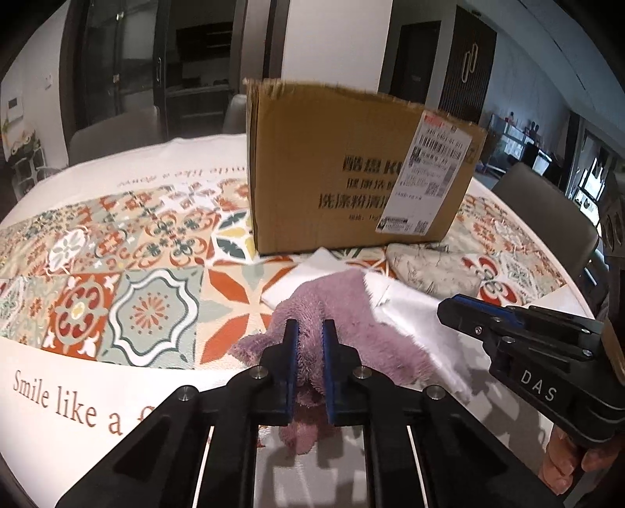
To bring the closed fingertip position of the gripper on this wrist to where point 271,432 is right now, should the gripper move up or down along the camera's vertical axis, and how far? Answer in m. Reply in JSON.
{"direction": "down", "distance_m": 0.064}

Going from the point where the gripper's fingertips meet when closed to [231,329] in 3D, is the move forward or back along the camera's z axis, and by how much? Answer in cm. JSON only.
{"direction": "forward", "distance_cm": 3.5}

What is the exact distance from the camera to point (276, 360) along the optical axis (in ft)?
0.298

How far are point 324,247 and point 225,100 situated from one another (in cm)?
318.1

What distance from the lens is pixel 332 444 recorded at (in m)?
0.115

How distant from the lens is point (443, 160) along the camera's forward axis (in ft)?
0.607

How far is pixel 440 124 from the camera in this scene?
6.18 inches

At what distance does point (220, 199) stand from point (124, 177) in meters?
0.264

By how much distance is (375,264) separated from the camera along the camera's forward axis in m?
0.233

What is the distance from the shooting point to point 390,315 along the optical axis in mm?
179

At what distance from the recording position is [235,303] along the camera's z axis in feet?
0.598

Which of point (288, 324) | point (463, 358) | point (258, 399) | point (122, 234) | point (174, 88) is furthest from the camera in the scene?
point (174, 88)

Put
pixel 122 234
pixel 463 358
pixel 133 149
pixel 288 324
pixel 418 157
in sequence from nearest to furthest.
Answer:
pixel 288 324
pixel 463 358
pixel 418 157
pixel 122 234
pixel 133 149

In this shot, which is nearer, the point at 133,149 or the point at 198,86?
the point at 133,149

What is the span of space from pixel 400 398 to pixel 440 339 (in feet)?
0.355

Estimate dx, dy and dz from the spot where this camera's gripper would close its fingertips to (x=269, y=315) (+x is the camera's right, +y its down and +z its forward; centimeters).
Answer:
(-3.0, 0.3, 4.8)

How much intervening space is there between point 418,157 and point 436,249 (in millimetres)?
125

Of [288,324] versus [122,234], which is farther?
[122,234]

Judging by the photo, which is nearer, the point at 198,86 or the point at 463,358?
the point at 463,358

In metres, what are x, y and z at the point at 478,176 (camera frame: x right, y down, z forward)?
(1.855, -0.983, 2.020)

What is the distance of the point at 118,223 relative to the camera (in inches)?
9.48

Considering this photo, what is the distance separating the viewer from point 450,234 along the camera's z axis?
29.5 centimetres

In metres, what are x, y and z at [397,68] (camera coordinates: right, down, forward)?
(1.233, -2.768, 2.364)

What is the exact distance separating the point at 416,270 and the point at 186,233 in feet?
0.771

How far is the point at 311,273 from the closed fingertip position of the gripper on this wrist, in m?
0.082

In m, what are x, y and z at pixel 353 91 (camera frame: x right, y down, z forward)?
(0.030, -0.118, 0.130)

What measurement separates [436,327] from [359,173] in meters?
0.134
